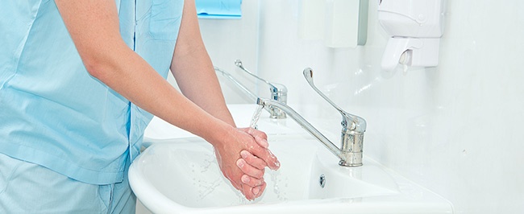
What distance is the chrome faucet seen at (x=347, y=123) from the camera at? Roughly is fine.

1.9 m.

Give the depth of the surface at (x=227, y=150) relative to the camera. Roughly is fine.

1.8 m.

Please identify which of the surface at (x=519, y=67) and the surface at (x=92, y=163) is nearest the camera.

The surface at (x=519, y=67).

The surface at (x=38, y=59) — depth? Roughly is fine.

1.8 m.

